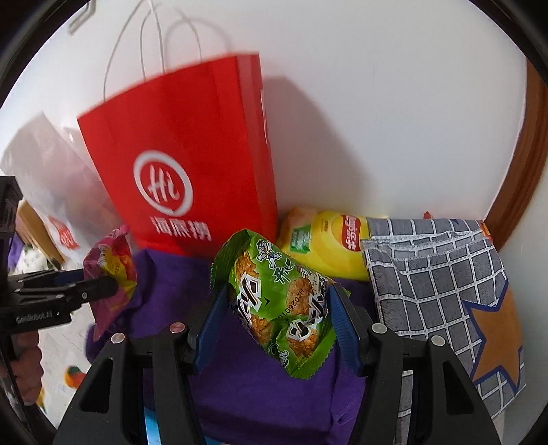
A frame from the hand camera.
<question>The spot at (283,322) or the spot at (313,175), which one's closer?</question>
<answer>the spot at (283,322)</answer>
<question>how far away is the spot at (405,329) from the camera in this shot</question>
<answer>about 17.1 centimetres</answer>
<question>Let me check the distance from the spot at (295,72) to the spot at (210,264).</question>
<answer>about 27.1 centimetres</answer>
